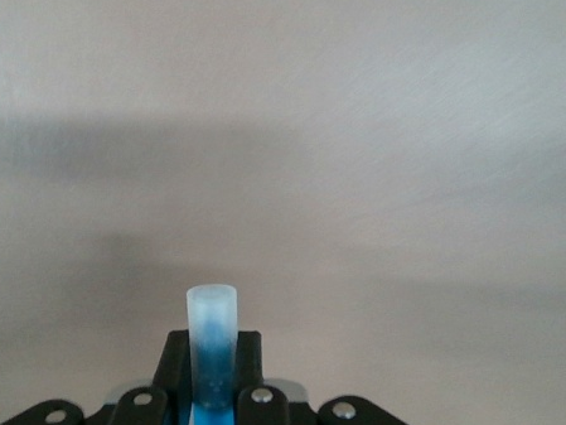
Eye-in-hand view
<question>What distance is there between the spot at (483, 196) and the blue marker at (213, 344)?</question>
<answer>about 166 millimetres</answer>
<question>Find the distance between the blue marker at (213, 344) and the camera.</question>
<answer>about 147 millimetres</answer>
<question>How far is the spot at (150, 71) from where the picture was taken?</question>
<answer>about 234 millimetres</answer>
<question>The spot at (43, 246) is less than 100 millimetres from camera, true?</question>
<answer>no</answer>
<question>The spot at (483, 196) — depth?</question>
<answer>about 251 millimetres</answer>
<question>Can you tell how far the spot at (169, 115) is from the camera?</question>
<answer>about 239 millimetres</answer>
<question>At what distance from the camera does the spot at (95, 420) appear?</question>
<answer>about 118 millimetres</answer>
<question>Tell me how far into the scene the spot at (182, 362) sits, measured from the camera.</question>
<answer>about 140 millimetres</answer>
